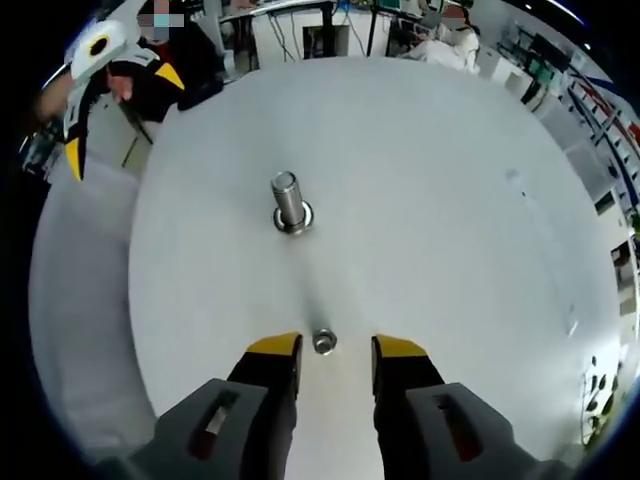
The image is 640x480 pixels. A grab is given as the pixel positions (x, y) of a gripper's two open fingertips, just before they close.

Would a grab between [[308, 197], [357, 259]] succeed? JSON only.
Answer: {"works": false, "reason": "finger_hits_object"}

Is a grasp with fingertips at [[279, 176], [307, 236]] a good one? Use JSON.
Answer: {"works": true}

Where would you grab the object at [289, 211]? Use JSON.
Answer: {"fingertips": [[269, 209], [310, 196]]}

